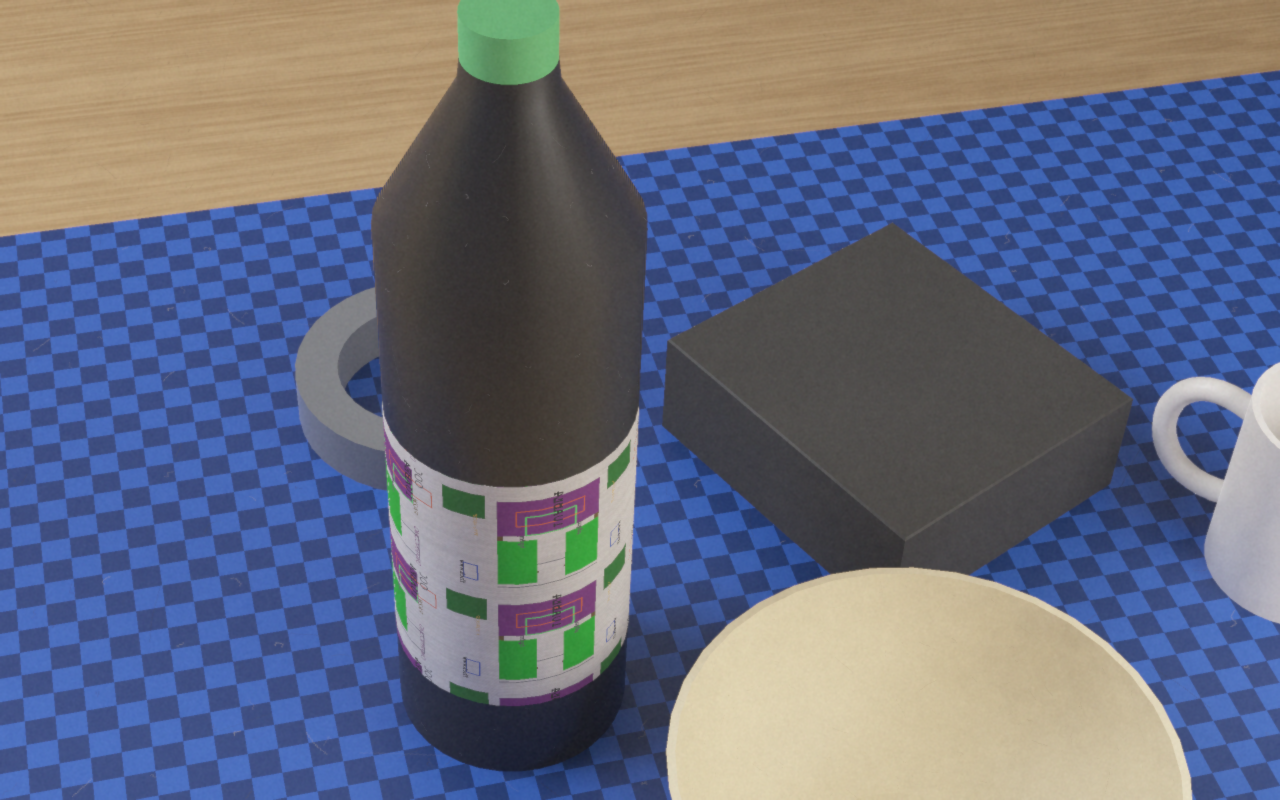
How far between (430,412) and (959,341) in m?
0.307

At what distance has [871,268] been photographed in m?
0.953

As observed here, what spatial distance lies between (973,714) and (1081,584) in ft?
0.353

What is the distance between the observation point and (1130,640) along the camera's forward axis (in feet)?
2.862

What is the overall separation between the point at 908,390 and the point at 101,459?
0.345 m

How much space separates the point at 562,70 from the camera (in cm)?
223.3

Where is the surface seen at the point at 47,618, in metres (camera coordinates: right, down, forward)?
(-0.237, 0.087, 0.860)

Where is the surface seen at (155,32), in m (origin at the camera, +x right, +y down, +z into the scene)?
(-0.507, -0.385, 2.256)

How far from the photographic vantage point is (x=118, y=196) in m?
2.058

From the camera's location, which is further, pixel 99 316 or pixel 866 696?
pixel 99 316

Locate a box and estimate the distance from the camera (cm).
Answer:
(892, 411), 88.8 cm

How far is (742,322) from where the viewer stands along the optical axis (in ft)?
3.032

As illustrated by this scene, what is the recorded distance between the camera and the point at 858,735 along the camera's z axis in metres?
0.815

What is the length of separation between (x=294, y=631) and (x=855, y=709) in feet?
0.739

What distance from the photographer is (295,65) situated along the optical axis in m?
2.222

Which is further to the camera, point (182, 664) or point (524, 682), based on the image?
point (182, 664)

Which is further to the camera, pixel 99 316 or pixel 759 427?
pixel 99 316

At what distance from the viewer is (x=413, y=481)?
724mm
